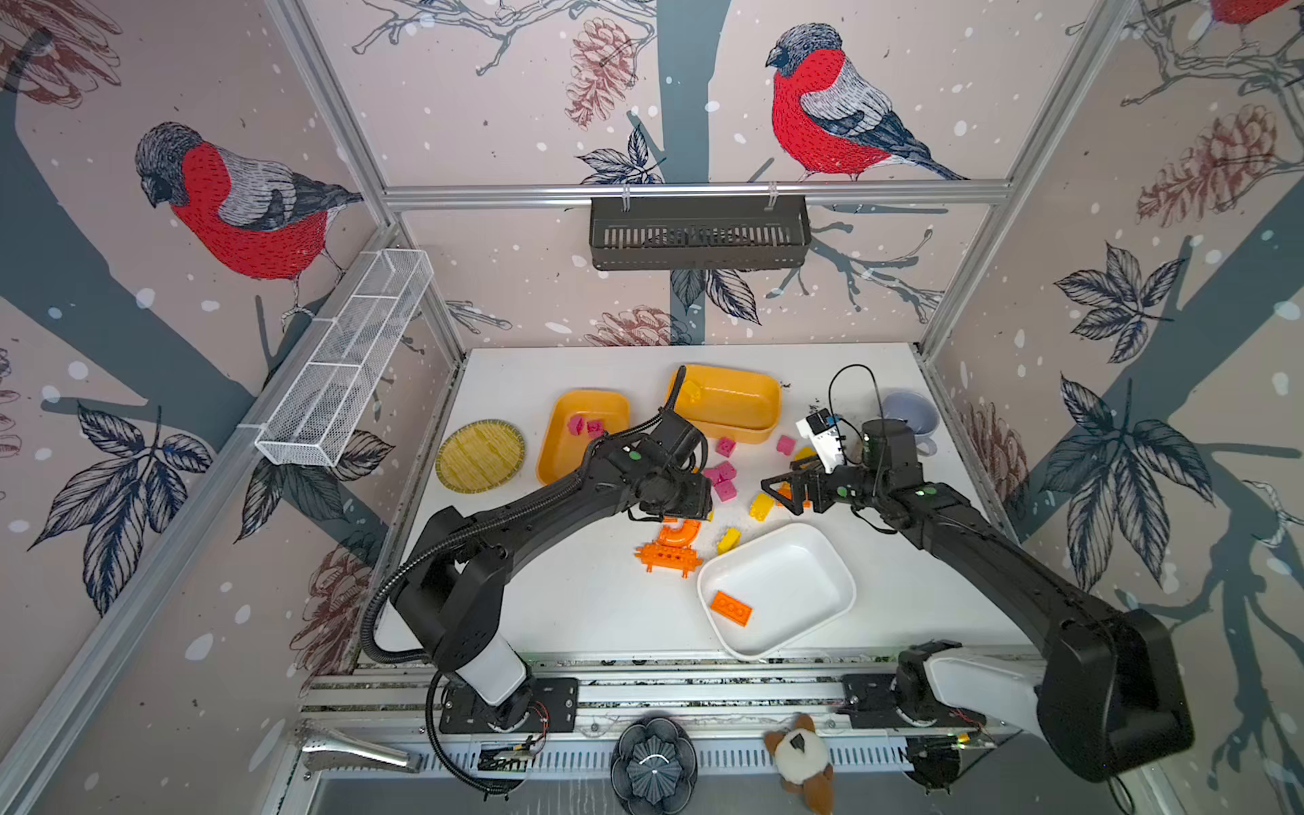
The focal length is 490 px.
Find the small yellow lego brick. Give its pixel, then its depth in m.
(729, 540), 0.901 m
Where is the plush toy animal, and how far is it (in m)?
(800, 753), 0.677 m
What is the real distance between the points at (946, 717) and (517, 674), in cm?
62.2
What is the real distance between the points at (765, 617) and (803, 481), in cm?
26.2
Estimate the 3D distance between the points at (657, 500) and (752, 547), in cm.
24.7
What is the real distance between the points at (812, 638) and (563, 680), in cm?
39.3
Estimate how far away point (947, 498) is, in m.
0.612
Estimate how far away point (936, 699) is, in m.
0.635
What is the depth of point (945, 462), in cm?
104.2
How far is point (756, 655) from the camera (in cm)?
74.1
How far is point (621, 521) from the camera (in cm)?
94.4
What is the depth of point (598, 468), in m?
0.587
